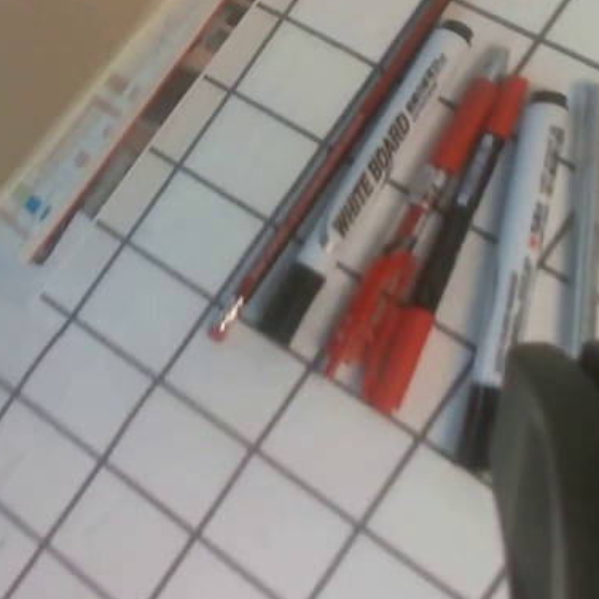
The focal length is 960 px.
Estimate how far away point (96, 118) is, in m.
0.41
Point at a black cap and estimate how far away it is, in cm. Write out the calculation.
Position in the image: (301, 282)
Edge pixels: (270, 337), (310, 268)
Size in the image = sqrt((310 - 270)**2 + (337 - 268)**2) = 80 px
Physical size ~ 3.2 cm
Depth = focal length * physical size / size in the image = 960 * 3.2 / 80 = 38.4 cm
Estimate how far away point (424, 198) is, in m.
0.37
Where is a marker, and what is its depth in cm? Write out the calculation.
Position in the image: (446, 46)
Edge pixels: (268, 335), (459, 23)
Size in the image = sqrt((459 - 268)**2 + (335 - 23)**2) = 366 px
Physical size ~ 14.5 cm
Depth = focal length * physical size / size in the image = 960 * 14.5 / 366 = 38.0 cm
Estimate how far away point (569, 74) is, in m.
0.38
